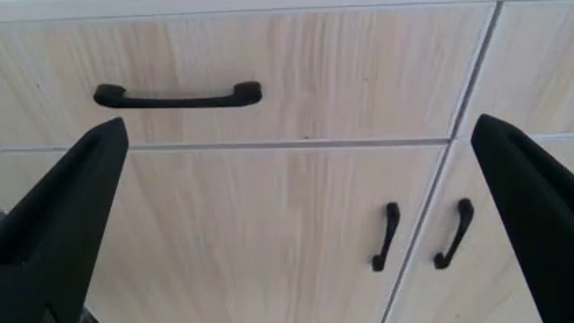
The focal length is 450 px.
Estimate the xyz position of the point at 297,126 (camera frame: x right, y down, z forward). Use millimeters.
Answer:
(9, -30, 394)

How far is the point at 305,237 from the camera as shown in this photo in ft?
1.760

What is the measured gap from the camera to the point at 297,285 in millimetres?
614

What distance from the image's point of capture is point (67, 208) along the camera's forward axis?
0.086 meters

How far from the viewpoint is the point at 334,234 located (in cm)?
53.1

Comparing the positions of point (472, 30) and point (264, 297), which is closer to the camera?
point (472, 30)

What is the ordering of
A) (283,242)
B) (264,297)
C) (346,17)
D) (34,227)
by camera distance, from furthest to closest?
(264,297), (283,242), (346,17), (34,227)

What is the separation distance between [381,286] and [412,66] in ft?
1.198

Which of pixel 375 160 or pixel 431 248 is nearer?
pixel 375 160

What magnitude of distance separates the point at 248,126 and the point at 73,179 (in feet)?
0.975

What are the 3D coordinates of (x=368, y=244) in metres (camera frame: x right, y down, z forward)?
(0.097, 0.100, 0.543)

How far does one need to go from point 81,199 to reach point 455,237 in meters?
0.478

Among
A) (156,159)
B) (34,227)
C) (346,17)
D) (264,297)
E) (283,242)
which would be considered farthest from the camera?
(264,297)

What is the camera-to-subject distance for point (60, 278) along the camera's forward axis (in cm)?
8.1

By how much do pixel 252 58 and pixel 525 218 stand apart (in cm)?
25.6

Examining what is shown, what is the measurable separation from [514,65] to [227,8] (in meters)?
0.229

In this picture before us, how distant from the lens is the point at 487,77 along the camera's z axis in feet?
1.189

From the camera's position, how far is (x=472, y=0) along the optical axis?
0.304 meters

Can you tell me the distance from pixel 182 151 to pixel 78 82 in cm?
11.1

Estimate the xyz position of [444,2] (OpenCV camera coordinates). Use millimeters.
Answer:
(107, -108, 303)

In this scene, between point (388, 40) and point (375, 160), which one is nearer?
point (388, 40)

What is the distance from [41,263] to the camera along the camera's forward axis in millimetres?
74

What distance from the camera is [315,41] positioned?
1.051 feet
